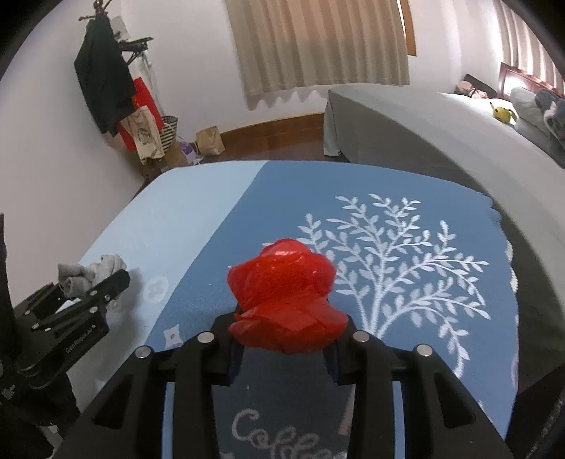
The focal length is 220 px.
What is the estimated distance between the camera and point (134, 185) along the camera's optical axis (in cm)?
130.4

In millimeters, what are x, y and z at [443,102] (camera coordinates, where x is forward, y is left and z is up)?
(768, -889, 766)

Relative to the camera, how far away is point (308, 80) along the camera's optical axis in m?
1.477

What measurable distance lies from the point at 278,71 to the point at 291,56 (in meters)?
0.183

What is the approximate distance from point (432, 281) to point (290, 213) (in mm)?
153

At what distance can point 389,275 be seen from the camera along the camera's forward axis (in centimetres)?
15.5

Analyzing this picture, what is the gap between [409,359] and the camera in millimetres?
64

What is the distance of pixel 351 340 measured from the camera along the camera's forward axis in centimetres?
7.5

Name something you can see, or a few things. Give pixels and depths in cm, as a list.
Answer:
- crumpled red plastic bag [283,304]: 8.1 cm

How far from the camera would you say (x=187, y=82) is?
1393 mm

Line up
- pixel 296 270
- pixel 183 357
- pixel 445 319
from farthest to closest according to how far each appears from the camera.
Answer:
pixel 445 319 > pixel 296 270 > pixel 183 357

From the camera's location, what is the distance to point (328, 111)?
1.287 meters

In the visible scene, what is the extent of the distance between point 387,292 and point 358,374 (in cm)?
9.8

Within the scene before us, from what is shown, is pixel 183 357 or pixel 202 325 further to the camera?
pixel 202 325

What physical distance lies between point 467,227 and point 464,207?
3.7cm

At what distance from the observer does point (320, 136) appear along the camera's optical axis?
1799mm

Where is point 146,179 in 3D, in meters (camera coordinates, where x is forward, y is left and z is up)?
(1.440, 1.098, 0.494)

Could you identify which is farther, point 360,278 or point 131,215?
point 131,215
